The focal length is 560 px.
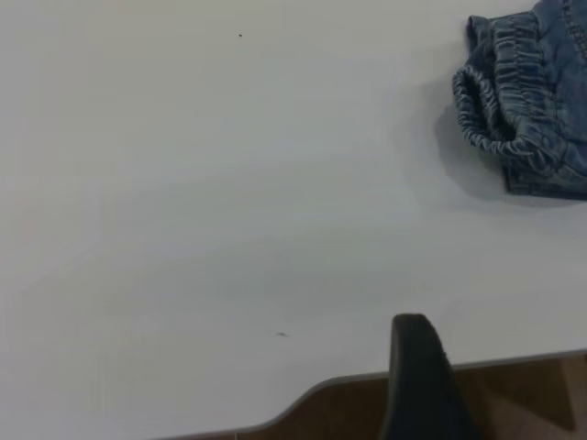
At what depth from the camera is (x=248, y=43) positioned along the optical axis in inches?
20.88

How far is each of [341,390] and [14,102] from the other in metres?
0.38

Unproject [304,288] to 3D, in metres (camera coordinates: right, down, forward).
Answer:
(0.003, 0.047, 0.420)

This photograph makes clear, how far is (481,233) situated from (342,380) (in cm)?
15.8

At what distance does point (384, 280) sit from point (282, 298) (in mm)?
78

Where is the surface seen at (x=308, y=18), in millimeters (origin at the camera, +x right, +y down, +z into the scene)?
(8, -203, 553)

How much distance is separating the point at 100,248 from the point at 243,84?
0.19 metres

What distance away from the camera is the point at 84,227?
44.8cm

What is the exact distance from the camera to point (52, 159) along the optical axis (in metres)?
0.48

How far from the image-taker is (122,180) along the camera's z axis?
46.8 cm

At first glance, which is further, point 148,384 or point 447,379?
point 148,384

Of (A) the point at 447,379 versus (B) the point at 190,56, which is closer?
(A) the point at 447,379

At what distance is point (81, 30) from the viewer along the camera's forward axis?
0.55 meters

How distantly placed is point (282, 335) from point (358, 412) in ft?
0.24

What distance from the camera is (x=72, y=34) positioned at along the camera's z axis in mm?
547

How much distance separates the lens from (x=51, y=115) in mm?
500

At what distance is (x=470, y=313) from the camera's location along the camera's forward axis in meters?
0.41

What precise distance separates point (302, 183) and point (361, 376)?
162 millimetres

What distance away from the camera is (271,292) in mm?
418

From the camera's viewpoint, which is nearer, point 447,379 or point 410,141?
point 447,379

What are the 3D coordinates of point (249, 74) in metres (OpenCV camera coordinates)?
(-0.046, -0.138, 0.512)
